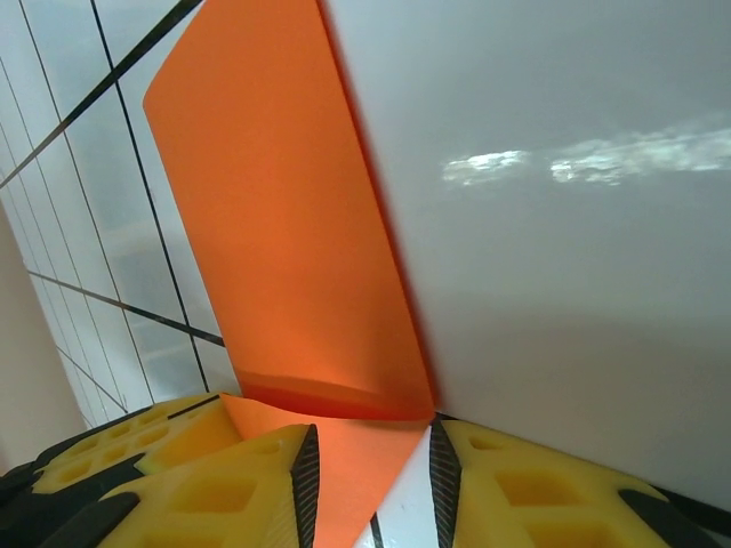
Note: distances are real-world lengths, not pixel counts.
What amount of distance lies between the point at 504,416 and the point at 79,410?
0.703 meters

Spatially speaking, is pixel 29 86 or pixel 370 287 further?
pixel 29 86

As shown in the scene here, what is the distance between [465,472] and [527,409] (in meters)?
0.016

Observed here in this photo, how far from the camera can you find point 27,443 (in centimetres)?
59.3

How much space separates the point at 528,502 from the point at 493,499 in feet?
0.046

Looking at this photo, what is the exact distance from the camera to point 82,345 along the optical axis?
1.348 ft

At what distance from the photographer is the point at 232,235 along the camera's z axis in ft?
0.436

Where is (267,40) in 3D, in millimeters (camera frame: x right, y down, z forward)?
(-21, -50, 95)

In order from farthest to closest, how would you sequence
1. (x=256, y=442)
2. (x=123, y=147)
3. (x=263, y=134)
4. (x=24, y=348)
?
(x=24, y=348) → (x=123, y=147) → (x=263, y=134) → (x=256, y=442)

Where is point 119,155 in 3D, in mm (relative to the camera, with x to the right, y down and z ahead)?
(-101, -51, 184)

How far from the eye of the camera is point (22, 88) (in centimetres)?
27.4

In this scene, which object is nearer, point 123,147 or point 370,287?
point 370,287

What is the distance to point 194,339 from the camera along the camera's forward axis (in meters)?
0.186

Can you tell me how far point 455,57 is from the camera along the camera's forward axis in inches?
2.62

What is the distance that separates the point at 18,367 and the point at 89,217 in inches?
18.31

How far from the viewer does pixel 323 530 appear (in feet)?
0.475

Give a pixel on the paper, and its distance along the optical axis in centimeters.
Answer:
(287, 230), 11.1 centimeters

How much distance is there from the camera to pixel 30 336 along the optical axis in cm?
58.3
